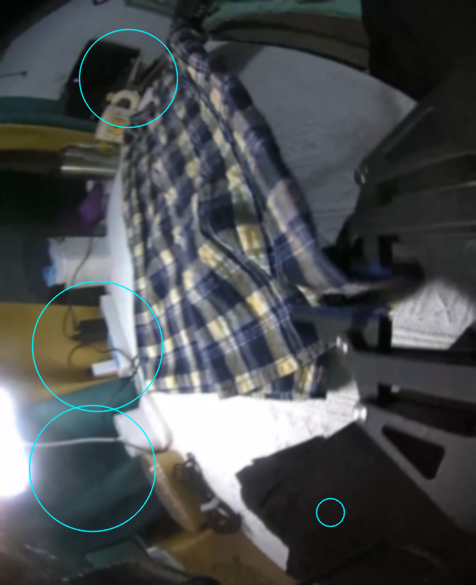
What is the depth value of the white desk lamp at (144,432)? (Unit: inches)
12.5 inches.

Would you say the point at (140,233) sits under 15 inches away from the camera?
Yes.

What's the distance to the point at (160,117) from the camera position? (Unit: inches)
9.2 inches.

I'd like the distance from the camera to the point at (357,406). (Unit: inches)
2.6 inches.

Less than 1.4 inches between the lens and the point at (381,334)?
No.

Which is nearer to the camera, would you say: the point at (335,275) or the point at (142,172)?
The point at (335,275).

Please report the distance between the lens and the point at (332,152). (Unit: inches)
4.6 inches.

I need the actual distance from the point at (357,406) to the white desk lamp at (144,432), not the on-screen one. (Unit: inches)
15.3 inches.

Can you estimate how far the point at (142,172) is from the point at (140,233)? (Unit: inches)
4.1 inches.

